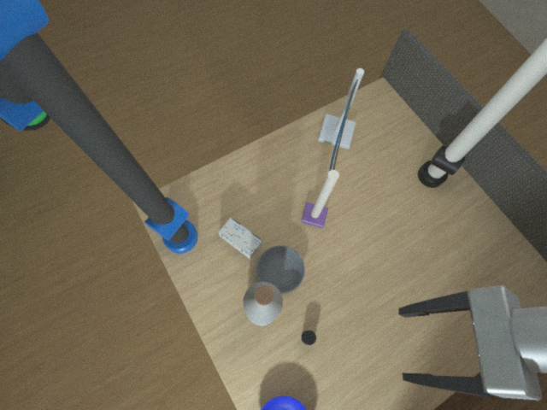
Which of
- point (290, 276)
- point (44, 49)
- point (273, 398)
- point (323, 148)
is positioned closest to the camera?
point (44, 49)

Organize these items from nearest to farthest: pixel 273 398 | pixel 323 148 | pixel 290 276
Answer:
pixel 273 398 → pixel 290 276 → pixel 323 148

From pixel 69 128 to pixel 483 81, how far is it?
8.118 feet

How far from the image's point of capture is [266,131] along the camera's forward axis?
196.9 cm

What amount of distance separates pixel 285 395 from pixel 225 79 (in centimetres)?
183.2

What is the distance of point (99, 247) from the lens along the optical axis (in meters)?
1.682

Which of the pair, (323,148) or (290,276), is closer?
(290,276)

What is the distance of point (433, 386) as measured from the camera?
15.94 inches

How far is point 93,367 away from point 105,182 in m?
0.899

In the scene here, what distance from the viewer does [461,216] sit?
929 mm

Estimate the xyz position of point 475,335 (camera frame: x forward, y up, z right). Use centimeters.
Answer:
(39.3, -15.0, 23.3)

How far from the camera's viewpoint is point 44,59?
0.342 meters

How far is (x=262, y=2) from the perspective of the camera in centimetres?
234.3

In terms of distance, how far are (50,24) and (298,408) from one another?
8.620 ft

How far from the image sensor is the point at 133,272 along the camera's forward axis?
1646 mm

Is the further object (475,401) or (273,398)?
(475,401)

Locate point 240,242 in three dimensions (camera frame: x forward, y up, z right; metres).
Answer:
(0.834, -0.091, -0.081)

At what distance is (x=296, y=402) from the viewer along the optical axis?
2.394 ft

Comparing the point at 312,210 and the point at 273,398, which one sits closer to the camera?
the point at 273,398

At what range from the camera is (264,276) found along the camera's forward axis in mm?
836

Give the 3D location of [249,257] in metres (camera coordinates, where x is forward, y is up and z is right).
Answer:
(0.848, -0.131, -0.061)

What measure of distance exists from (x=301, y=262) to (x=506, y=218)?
588 millimetres

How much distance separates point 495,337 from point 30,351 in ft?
5.927
